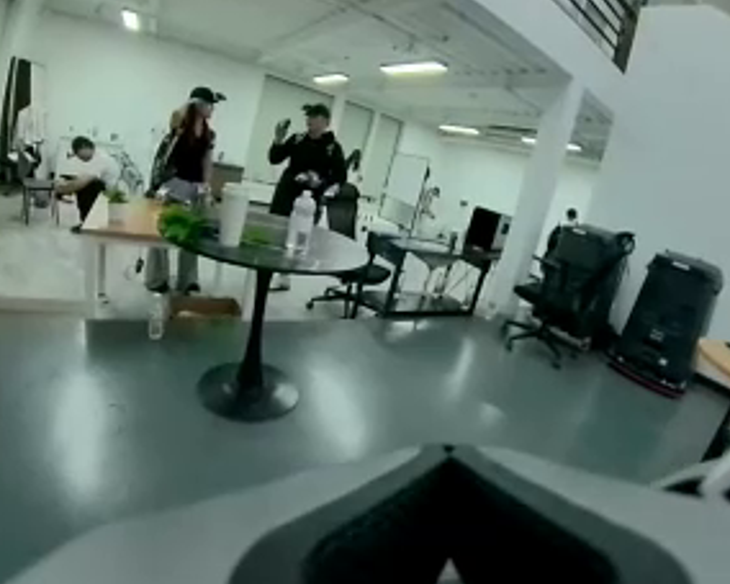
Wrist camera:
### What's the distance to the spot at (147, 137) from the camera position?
4.81 m.

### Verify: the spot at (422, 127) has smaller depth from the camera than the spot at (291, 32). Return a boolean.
False

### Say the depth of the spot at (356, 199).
3.69 m.

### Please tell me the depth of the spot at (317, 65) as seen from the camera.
4.89 m.

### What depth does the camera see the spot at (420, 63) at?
3.94 m.

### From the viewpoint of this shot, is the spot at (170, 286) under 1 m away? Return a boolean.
False

